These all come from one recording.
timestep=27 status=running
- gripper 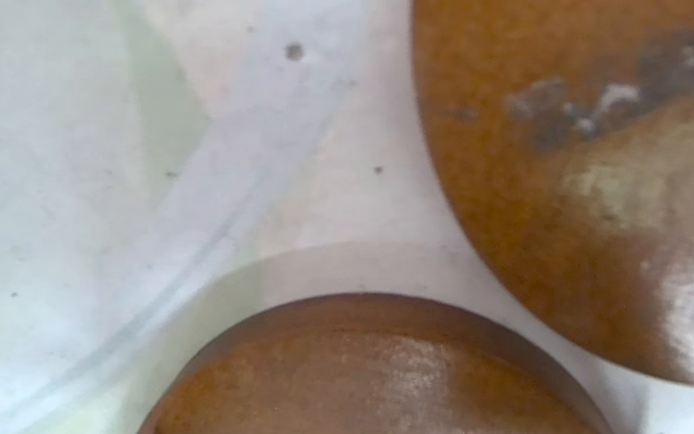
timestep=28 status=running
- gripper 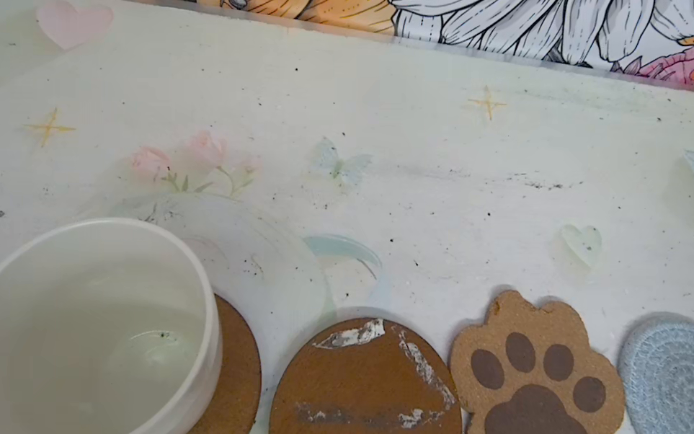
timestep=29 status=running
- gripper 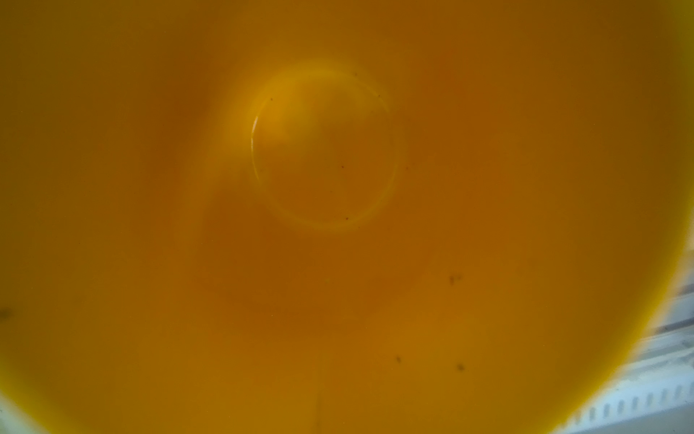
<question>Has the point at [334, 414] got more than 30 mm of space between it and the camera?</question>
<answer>Yep.</answer>
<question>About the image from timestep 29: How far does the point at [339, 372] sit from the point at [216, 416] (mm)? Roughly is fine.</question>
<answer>The point at [216, 416] and the point at [339, 372] sit about 29 mm from each other.</answer>
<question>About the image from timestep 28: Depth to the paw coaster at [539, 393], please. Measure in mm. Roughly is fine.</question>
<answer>From the lens, the paw coaster at [539, 393] is about 294 mm away.</answer>
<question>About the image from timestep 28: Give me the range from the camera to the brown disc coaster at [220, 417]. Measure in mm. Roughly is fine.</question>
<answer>Looking through the camera, the brown disc coaster at [220, 417] is about 271 mm away.</answer>
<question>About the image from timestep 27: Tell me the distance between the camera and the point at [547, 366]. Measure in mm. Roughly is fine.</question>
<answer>The point at [547, 366] is at a depth of 85 mm.</answer>
